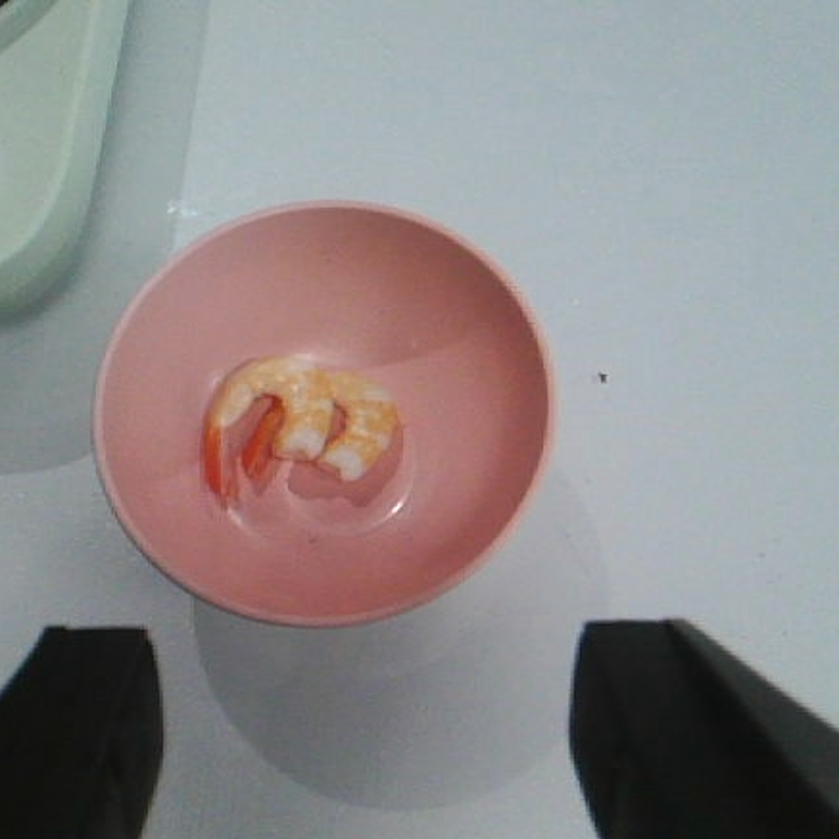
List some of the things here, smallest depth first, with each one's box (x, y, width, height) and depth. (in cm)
cooked shrimp: [204, 357, 130, 142]; 31.4 cm
pink bowl: [94, 202, 461, 424]; 31.6 cm
cooked shrimp: [319, 371, 80, 111]; 31.8 cm

